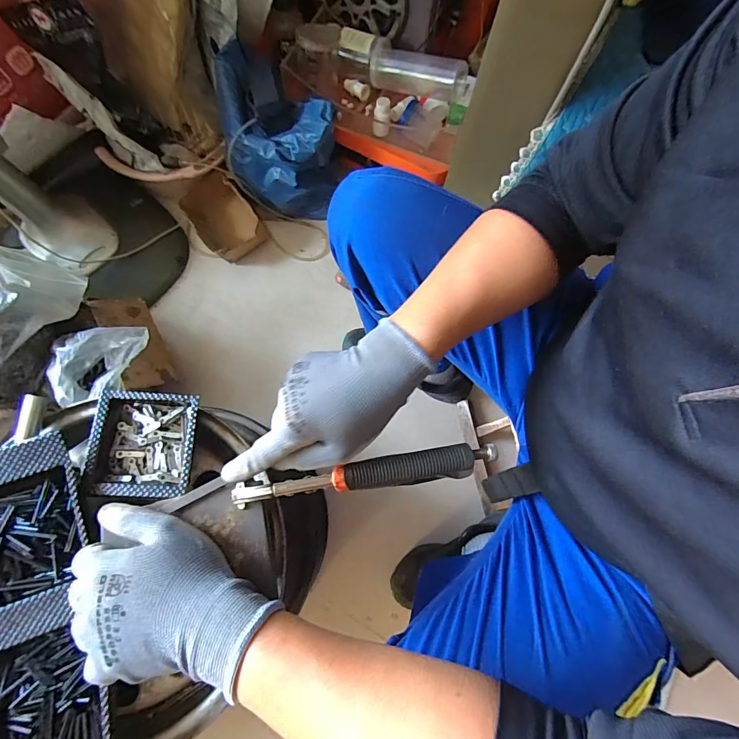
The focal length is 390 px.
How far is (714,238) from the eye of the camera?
179 mm

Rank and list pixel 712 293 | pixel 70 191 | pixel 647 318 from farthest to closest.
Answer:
pixel 70 191 → pixel 647 318 → pixel 712 293

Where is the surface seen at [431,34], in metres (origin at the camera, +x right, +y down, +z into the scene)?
(0.114, -0.621, 0.722)

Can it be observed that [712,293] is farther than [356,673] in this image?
No

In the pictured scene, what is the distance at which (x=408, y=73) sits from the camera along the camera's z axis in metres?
0.728

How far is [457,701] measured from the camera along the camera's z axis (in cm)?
22.0

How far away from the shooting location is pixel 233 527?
0.314m

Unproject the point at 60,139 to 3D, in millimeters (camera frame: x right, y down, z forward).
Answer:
(-596, -444, 752)

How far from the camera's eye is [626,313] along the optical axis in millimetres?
233

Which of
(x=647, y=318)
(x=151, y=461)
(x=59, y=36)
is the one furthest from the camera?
(x=59, y=36)

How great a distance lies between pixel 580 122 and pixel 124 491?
28.64 inches

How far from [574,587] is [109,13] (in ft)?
3.730

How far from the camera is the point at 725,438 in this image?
175 millimetres

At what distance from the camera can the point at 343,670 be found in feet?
0.770

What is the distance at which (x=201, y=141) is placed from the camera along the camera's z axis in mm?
829

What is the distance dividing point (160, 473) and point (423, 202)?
41.3 centimetres

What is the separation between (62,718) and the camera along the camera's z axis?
344 mm

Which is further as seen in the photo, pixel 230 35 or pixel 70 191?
pixel 70 191

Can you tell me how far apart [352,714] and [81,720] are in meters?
0.301

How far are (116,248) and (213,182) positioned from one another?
257 millimetres

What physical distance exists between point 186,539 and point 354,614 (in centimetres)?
56.2

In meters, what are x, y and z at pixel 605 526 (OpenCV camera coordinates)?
(0.161, 0.107, 0.265)

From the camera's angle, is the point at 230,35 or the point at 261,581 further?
the point at 230,35
